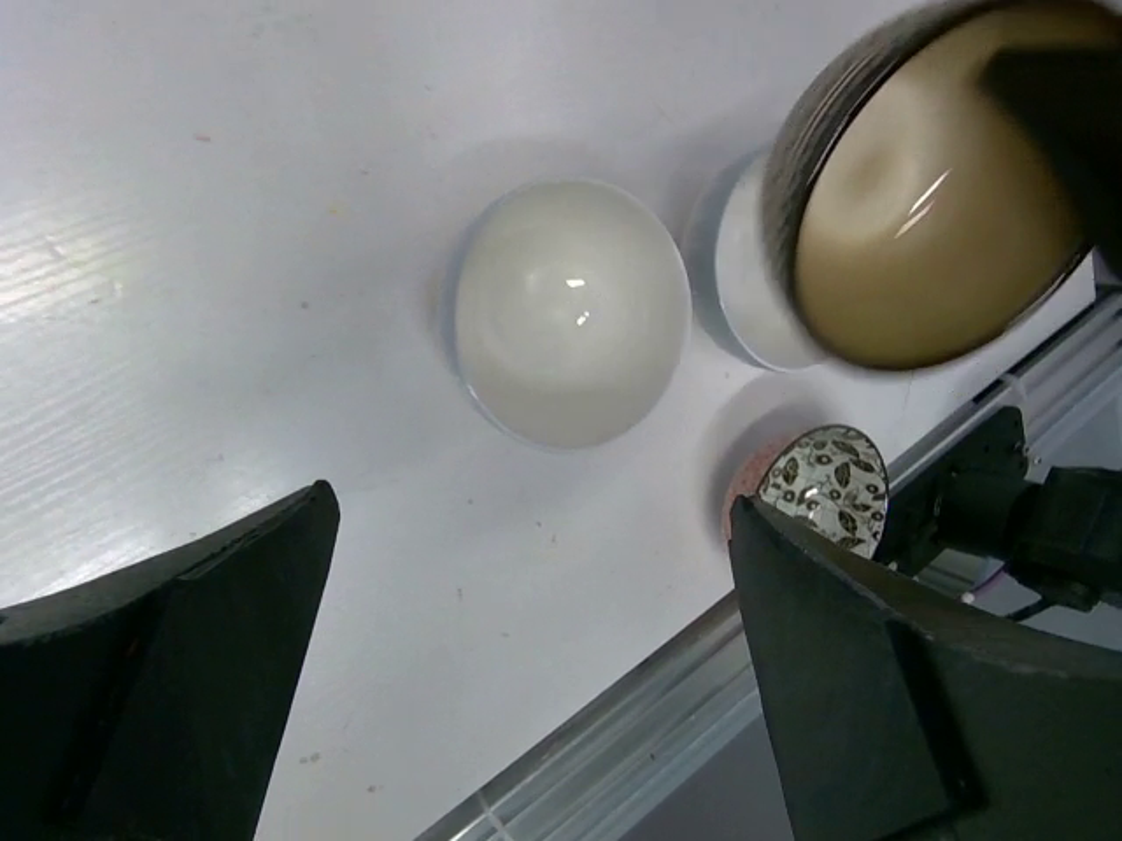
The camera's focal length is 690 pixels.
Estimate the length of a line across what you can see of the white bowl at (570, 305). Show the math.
Actual span ≈ 11.3 cm
Opposite edges: (570, 183), (570, 447)
Span in the image = 447 − 183 = 264 px
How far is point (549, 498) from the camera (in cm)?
37.7
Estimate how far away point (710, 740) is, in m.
0.468
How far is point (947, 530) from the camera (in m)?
0.516
